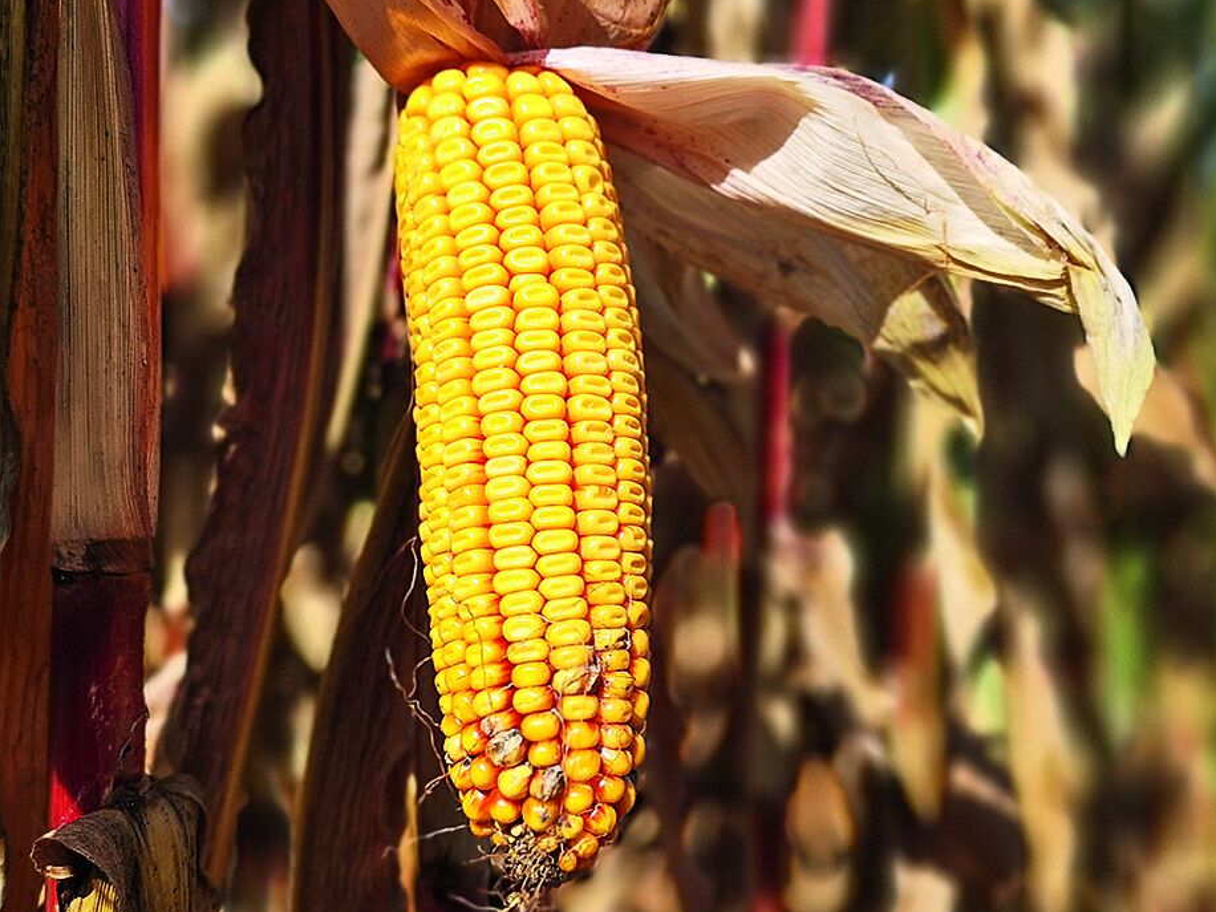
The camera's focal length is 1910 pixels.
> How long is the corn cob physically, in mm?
177
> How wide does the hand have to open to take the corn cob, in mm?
49
